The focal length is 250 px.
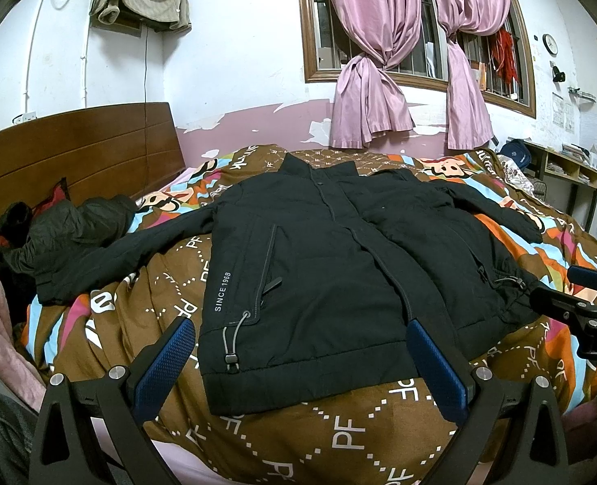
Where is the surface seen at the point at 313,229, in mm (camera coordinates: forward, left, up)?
(377, -22, 19)

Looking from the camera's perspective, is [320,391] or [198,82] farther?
[198,82]

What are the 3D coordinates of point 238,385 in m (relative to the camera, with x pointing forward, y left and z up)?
(0.188, 0.053, -0.125)

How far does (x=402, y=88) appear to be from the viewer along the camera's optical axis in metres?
1.175

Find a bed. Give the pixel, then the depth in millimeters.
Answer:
[377,428], 157 millimeters

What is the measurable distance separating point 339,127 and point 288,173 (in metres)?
0.810

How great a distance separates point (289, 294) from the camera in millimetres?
262

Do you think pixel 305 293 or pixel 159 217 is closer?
pixel 305 293

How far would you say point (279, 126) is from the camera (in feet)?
4.482

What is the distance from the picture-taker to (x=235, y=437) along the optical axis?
161 mm

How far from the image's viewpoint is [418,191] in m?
0.506

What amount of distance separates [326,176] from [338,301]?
492 mm

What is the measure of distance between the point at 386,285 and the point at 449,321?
3.31 inches

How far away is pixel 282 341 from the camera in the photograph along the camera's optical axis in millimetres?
217

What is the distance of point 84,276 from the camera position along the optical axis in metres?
0.314

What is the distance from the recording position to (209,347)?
208 millimetres

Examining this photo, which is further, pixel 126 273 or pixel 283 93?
pixel 283 93

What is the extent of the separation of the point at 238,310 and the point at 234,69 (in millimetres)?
1507
